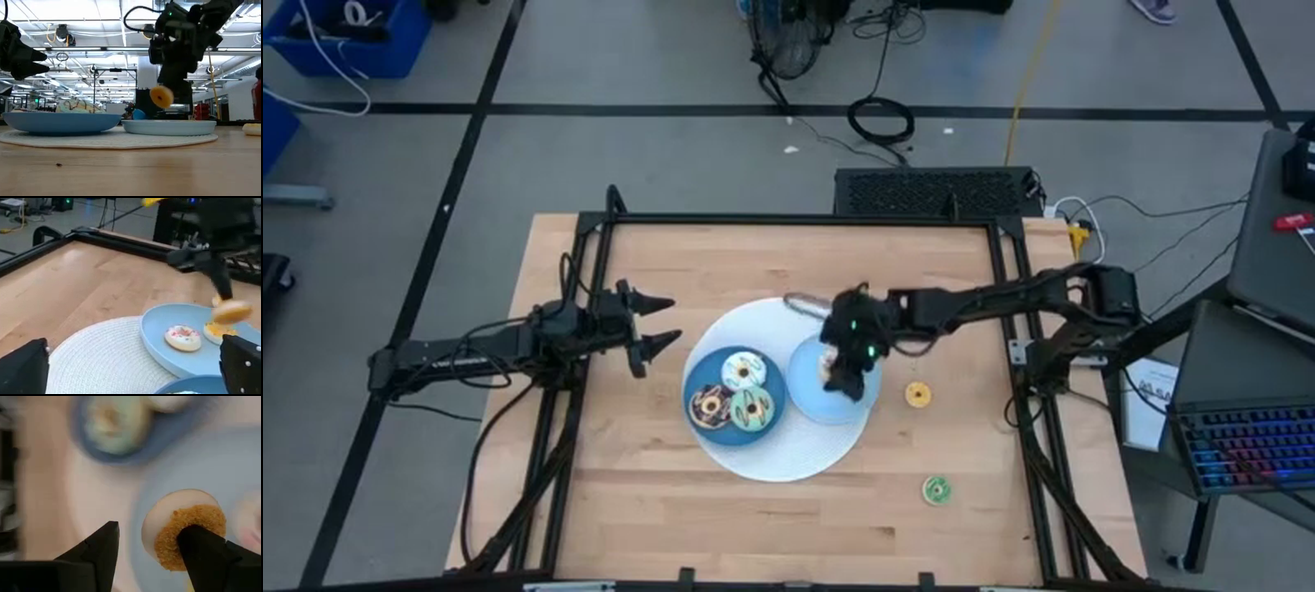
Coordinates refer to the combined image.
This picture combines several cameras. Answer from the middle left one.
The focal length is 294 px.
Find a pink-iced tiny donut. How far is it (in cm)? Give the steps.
Pixel: (183, 338)
Opposite edges: (164, 338), (199, 338)
Size in pixels = 199 - 164 = 35 px
Actual size ≈ 4.7 cm
Distance from the camera = focal length * actual size / size in pixels = 294 * 4.7 / 35 = 39.5 cm
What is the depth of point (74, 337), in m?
0.389
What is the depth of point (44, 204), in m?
4.660
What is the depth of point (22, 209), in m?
4.068
